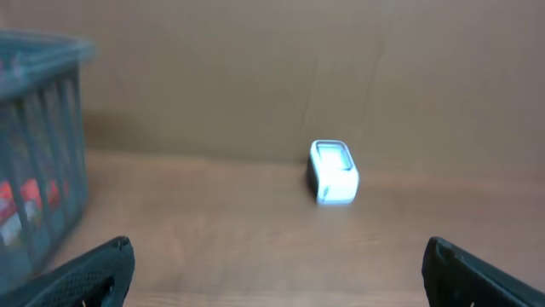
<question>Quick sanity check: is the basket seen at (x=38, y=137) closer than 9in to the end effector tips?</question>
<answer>Nope.</answer>
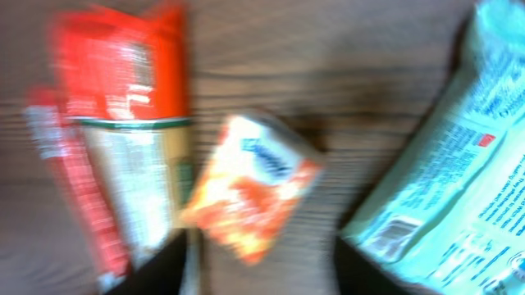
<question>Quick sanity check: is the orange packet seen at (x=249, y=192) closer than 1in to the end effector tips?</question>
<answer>Nope.</answer>
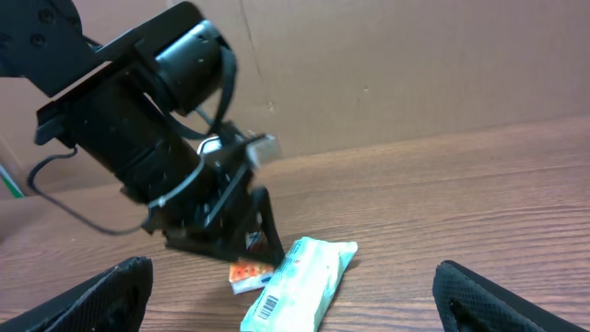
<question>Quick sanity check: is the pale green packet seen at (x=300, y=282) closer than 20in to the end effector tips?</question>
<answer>Yep.</answer>
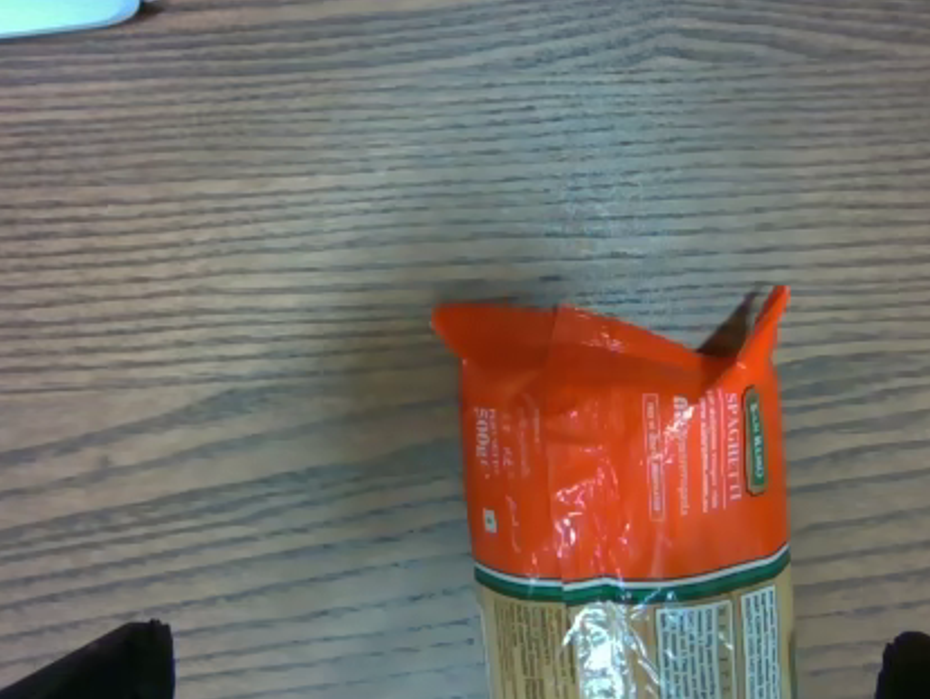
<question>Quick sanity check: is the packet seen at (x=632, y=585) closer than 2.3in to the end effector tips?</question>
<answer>Nope.</answer>
